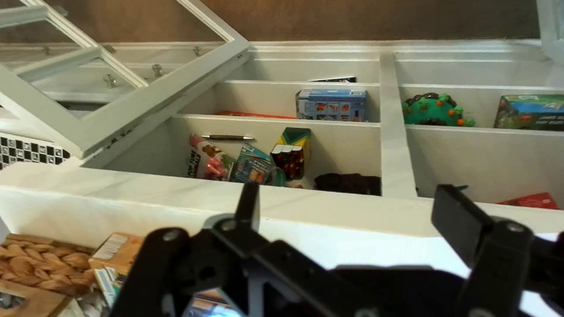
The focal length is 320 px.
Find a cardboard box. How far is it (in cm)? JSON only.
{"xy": [337, 105], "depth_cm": 92.4}
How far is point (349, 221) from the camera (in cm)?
35.6
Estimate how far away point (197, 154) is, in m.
0.825
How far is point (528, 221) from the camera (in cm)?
34.4
